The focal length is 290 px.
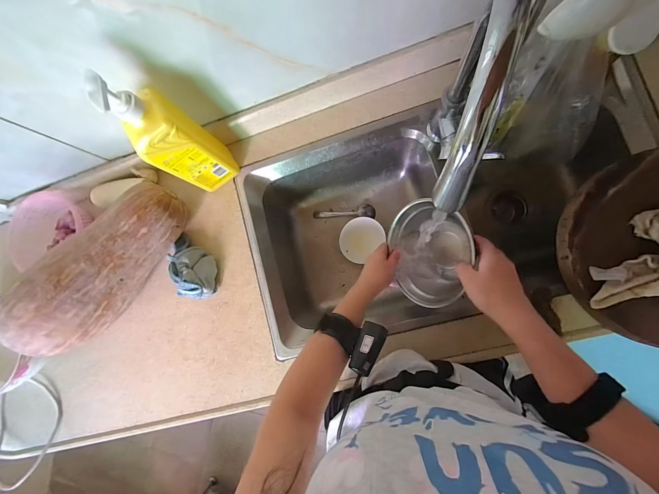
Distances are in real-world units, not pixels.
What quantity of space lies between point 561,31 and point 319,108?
38.2cm

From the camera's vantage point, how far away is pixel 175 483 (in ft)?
4.789

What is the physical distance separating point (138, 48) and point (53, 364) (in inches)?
26.80

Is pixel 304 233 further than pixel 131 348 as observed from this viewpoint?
Yes

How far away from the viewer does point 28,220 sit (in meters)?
0.608

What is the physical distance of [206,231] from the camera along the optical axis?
23.75 inches

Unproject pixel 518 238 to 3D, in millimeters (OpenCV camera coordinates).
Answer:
(453, -21, 689)

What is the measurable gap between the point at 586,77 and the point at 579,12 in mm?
116

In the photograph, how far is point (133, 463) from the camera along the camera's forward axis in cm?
141.6

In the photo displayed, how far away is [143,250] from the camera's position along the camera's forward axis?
1.705ft

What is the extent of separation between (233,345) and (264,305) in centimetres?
10.6

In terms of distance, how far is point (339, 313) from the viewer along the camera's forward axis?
43.7 cm

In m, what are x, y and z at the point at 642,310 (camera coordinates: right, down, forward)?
(0.463, 0.094, 0.426)

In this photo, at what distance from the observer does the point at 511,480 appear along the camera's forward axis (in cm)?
18.0

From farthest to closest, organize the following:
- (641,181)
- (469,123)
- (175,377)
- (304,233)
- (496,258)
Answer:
(304,233) → (175,377) → (641,181) → (496,258) → (469,123)

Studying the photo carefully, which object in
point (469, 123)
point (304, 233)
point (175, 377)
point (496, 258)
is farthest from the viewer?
point (304, 233)

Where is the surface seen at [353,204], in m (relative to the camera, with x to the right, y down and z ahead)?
(0.065, -0.114, 0.768)

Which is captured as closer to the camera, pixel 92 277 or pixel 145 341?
pixel 92 277

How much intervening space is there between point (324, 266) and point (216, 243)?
0.282 metres

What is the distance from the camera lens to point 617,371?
0.771m

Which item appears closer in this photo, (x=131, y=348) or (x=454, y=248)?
(x=454, y=248)

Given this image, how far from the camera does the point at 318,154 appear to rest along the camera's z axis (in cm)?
58.0

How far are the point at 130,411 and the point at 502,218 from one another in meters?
0.968
